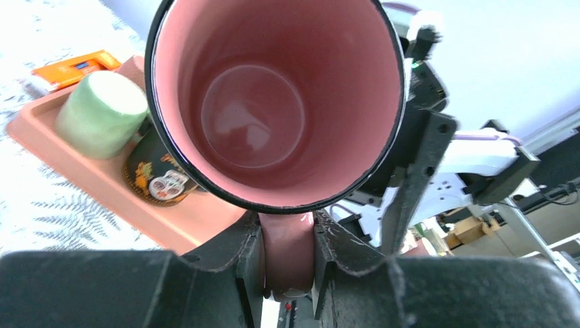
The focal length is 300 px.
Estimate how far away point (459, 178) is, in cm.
49.0
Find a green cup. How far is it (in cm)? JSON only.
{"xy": [102, 112], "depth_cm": 35.2}
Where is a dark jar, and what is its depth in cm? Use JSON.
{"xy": [154, 179], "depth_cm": 39.1}
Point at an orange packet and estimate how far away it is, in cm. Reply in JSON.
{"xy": [76, 65], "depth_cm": 45.1}
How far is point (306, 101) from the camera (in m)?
0.157
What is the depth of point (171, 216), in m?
0.432
